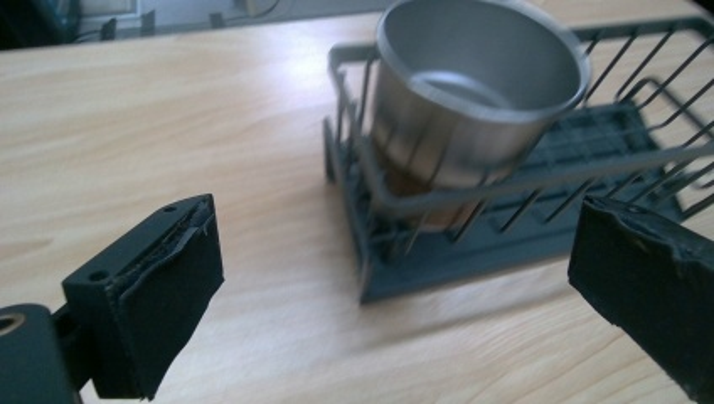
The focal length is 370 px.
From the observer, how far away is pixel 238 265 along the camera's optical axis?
0.22 metres

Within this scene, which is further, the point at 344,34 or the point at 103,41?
the point at 103,41

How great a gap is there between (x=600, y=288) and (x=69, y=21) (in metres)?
1.68

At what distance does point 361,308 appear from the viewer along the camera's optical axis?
0.684ft

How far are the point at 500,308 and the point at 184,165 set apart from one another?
8.90 inches

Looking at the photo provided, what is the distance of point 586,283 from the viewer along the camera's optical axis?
83 mm

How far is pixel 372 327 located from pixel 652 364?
0.16m

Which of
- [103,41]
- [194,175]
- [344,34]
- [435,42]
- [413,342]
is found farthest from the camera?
[103,41]

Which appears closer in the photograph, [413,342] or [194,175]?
[413,342]

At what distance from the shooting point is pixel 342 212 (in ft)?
0.79

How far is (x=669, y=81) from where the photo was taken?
0.767 ft

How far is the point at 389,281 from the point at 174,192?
152 mm

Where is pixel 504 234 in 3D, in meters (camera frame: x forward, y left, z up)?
(0.224, -0.090, -0.020)

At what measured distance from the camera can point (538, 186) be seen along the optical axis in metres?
0.15

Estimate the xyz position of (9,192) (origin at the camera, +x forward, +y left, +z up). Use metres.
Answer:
(0.231, 0.222, 0.006)

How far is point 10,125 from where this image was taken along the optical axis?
0.855 feet

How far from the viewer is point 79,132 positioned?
26.2cm
